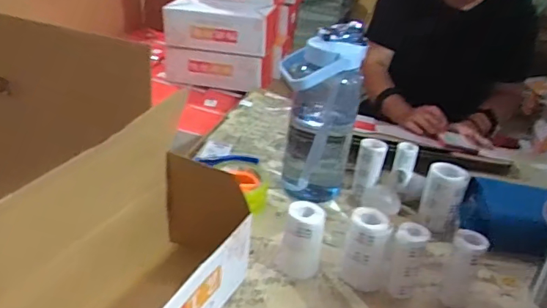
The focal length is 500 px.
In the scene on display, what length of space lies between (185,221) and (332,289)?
8.87 inches

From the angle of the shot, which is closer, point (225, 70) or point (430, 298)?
point (430, 298)

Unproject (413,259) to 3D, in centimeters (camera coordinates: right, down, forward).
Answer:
(18.5, 13.9, 65.5)

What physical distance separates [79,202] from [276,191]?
413 mm

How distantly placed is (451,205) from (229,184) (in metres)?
0.40

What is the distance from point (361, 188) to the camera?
36.05 inches

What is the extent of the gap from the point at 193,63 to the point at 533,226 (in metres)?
1.10

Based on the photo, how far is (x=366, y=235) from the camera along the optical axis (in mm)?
640

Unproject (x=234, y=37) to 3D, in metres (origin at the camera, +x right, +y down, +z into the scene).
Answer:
(-0.114, -0.339, 1.443)

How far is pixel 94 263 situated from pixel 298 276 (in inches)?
10.81

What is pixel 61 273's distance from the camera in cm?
54.6

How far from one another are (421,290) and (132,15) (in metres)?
1.81

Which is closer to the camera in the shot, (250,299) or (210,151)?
(250,299)

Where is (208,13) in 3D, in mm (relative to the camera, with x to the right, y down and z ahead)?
(-191, -414, 1468)

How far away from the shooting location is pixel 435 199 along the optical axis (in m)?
0.83

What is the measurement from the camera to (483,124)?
1339 mm

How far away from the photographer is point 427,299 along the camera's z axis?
67.8cm

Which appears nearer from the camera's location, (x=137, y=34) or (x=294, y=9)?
(x=294, y=9)

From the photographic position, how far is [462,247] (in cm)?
63.8

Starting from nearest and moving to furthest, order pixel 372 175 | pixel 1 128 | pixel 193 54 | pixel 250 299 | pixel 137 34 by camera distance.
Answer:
pixel 250 299 < pixel 372 175 < pixel 1 128 < pixel 193 54 < pixel 137 34

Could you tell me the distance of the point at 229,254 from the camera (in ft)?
1.99

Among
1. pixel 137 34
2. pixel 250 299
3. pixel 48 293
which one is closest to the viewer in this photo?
pixel 48 293

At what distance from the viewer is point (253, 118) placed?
4.014ft
